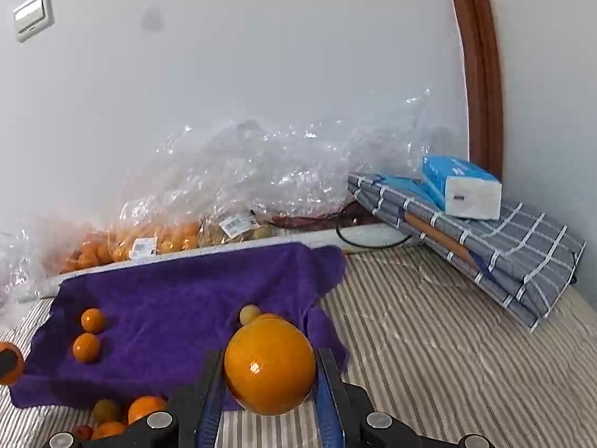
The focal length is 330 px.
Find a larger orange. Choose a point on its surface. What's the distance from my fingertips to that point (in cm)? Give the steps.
Where the fingertips would meet: at (271, 364), depth: about 12.9 cm
Larger orange: at (269, 364), depth: about 9.8 cm
Forward = object depth - fingertip depth = 9.8 - 12.9 = -3.1 cm
Right of the fingertips: about -0.1 cm
Down from the fingertips: about -0.8 cm
Straight-line distance = sqrt(forward^2 + right^2 + down^2) = sqrt((-3.1)^2 + (-0.1)^2 + (-0.8)^2) = 3.2 cm
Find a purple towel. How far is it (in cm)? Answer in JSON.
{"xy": [169, 312], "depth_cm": 38.8}
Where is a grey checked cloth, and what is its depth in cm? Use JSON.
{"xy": [525, 254], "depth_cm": 30.8}
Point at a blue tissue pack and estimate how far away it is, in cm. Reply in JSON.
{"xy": [465, 191], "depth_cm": 37.0}
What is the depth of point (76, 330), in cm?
38.3
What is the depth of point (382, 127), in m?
0.502
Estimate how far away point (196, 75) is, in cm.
46.9
